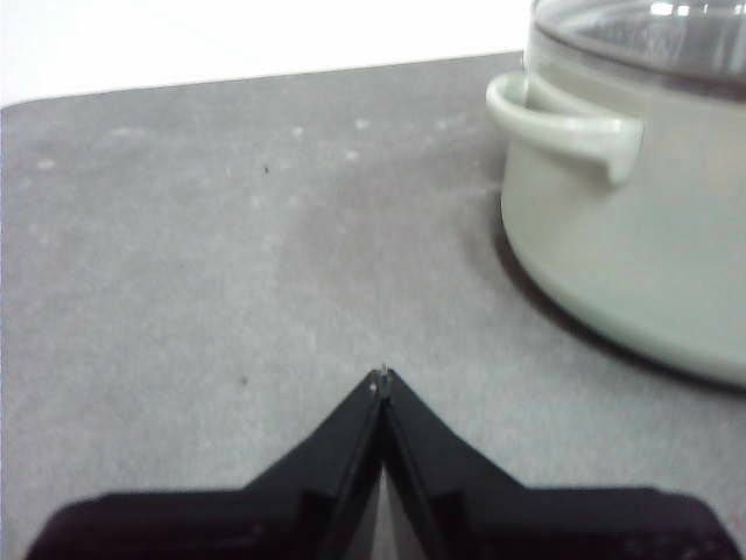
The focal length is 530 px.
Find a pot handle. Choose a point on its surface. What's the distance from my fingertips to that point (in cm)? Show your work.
Where the fingertips would meet: at (385, 407), depth ≈ 12.3 cm
Pot handle: at (574, 127), depth ≈ 19.6 cm
Ahead = object depth − fingertip depth = 19.6 − 12.3 = 7.3 cm
Right of the fingertips ≈ 7.0 cm
Down from the fingertips ≈ -8.6 cm
Total distance = √(ahead² + right² + down²) = √(7.3² + 7.0² + (-8.6)²) = 13.3 cm
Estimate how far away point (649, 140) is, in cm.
19.6
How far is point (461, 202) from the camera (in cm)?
39.9
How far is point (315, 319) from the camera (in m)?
0.304
